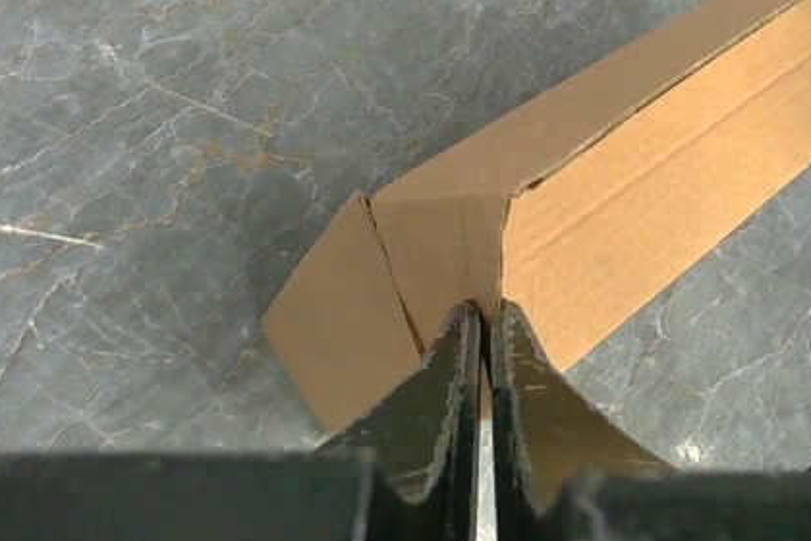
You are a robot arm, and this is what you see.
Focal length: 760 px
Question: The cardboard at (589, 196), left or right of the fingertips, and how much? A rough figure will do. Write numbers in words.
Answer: Right by twenty-nine millimetres

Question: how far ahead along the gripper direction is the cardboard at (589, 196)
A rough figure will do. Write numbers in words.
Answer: Sixty-four millimetres

